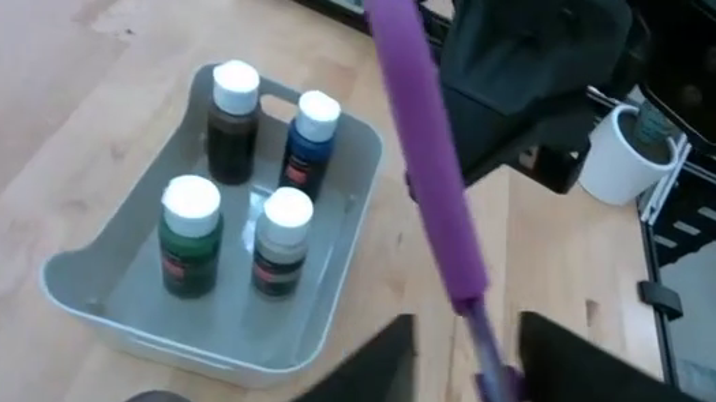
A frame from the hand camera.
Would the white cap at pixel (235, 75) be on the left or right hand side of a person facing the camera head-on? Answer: right
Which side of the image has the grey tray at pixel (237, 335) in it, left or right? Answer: left
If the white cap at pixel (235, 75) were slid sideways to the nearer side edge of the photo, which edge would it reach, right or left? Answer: left
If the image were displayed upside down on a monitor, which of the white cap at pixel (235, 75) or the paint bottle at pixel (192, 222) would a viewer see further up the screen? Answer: the paint bottle
